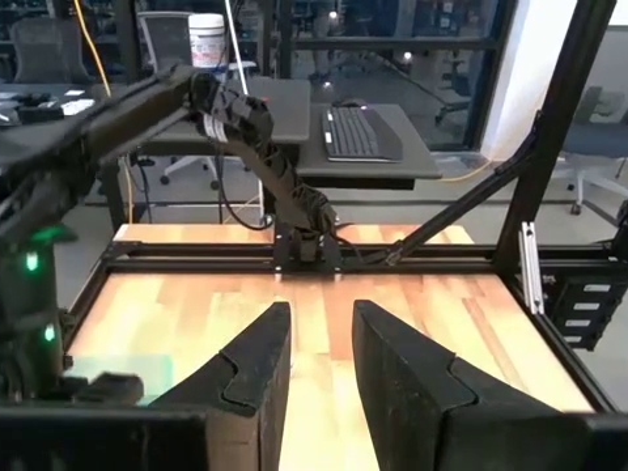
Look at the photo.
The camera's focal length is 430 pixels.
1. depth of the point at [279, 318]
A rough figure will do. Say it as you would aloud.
Nine centimetres.
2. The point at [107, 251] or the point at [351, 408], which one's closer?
The point at [351, 408].
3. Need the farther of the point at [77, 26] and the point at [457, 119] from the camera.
The point at [457, 119].
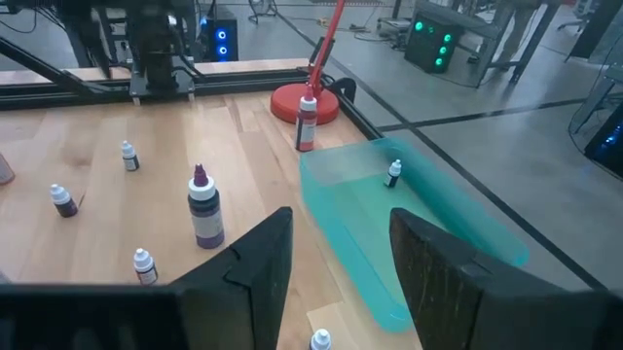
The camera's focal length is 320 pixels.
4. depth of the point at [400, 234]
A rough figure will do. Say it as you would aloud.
Nine centimetres.
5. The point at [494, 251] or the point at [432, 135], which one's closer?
The point at [494, 251].
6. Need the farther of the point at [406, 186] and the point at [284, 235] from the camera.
The point at [406, 186].
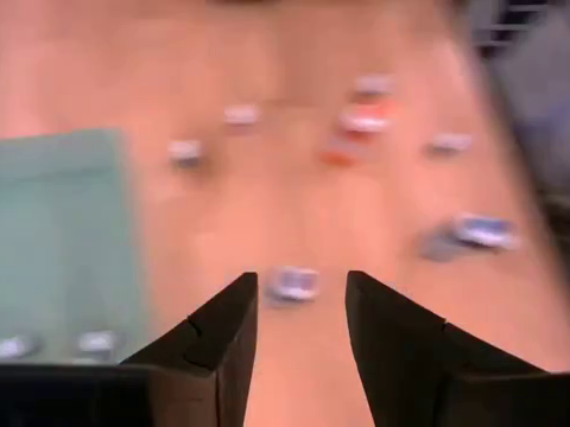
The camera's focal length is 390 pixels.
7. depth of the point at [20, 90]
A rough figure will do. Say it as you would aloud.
Forty-four centimetres.
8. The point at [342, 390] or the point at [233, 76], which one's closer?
The point at [342, 390].
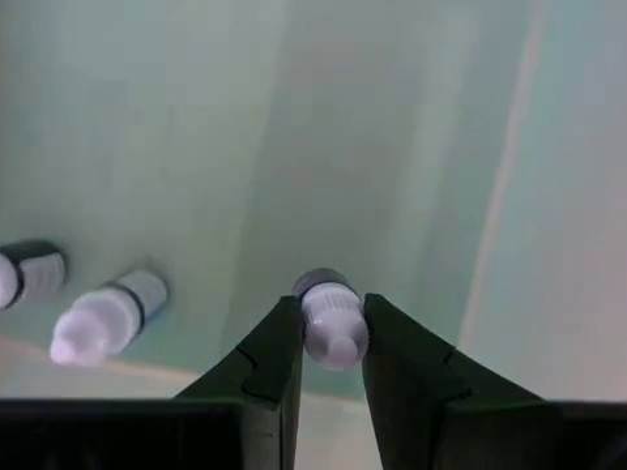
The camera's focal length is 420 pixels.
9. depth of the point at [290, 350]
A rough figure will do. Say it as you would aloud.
Seven centimetres.
